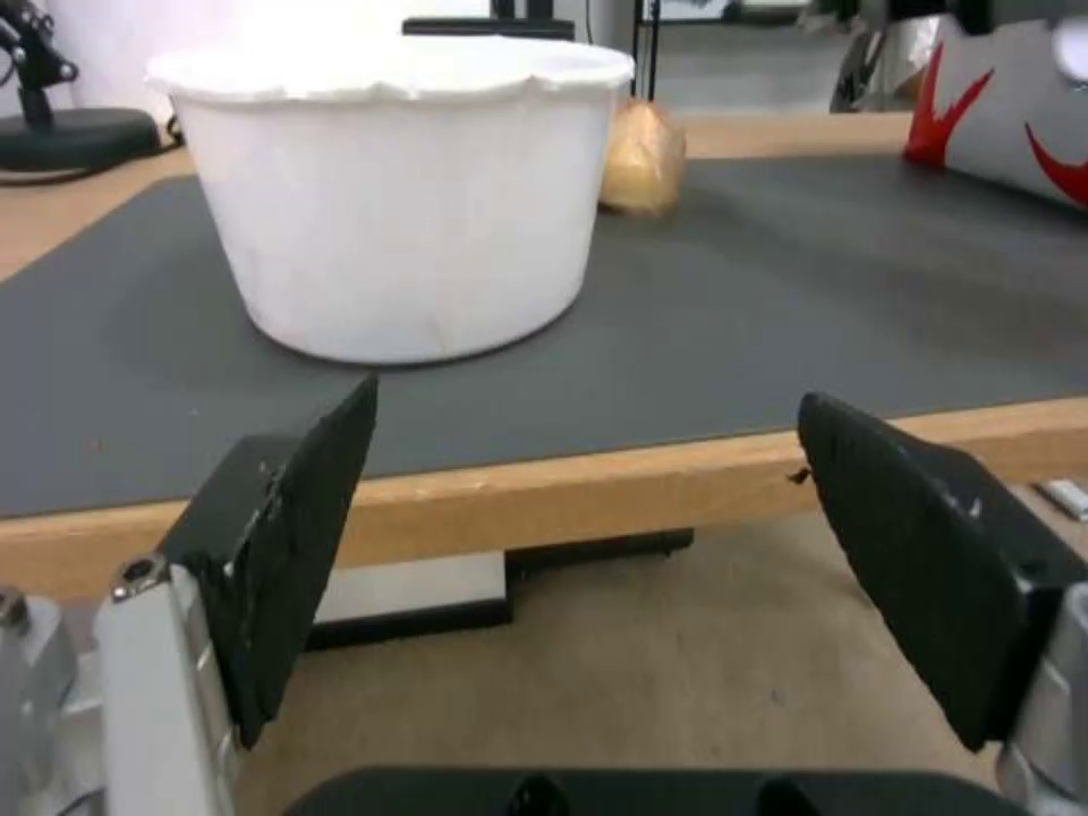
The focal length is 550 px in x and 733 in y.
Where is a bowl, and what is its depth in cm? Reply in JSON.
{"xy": [396, 192], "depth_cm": 20.8}
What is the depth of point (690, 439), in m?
0.219
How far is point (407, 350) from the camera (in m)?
0.243
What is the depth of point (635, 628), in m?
1.156
